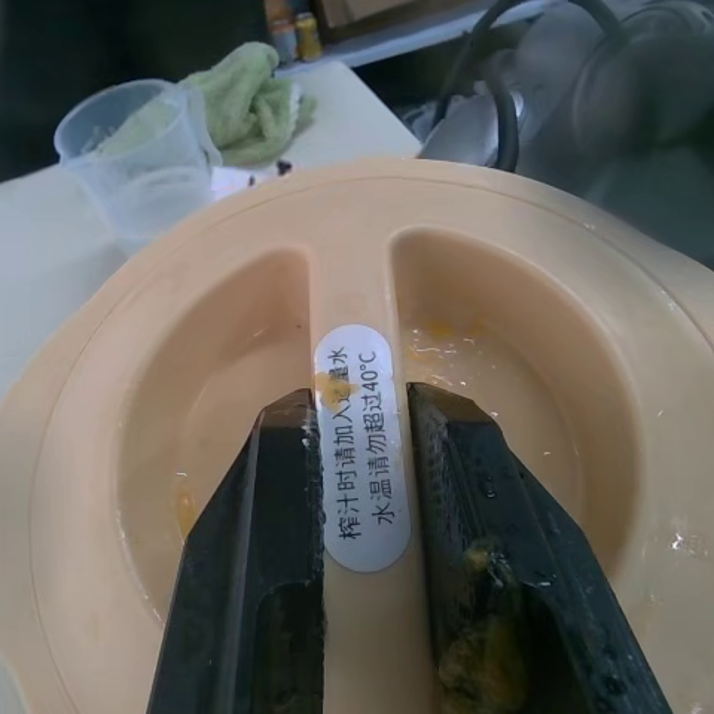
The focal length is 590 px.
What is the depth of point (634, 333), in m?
0.101
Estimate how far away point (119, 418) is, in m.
0.110
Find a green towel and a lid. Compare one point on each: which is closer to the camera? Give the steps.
Green towel: pixel (258, 110), depth ≈ 51.3 cm
Lid: pixel (625, 371), depth ≈ 9.8 cm
Compare the depths: 9.8 < 51.3
Closer to the camera: lid
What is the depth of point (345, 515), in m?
0.079
